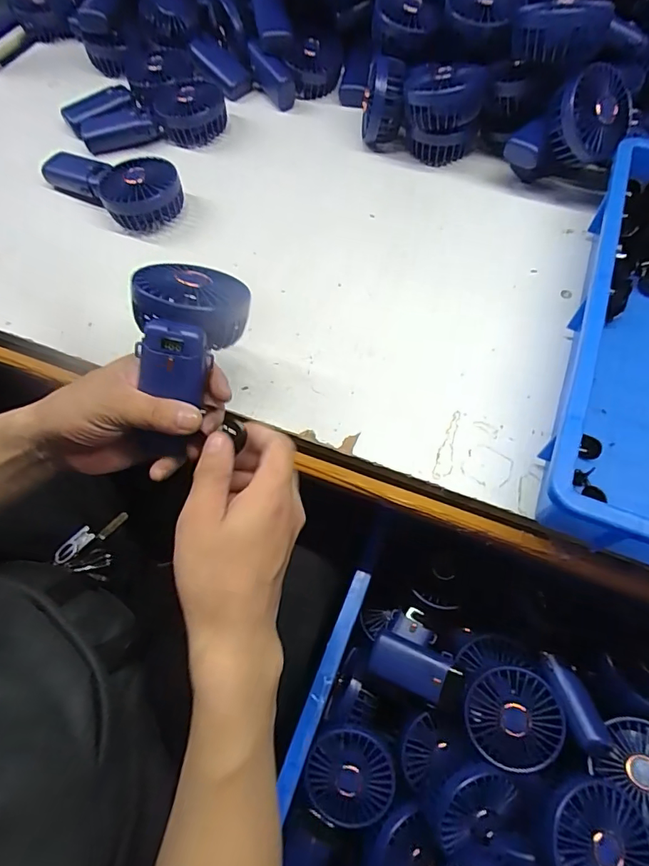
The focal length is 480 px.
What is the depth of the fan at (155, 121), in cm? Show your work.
Endpoints: (66, 114), (225, 103)
Actual span ≈ 20.8 cm
Span in the image = √((225 − 66)² + (114 − 103)²) = 159 px
Depth = focal length × actual span / span in the image = 480 × 20.8 / 159 = 62.8 cm
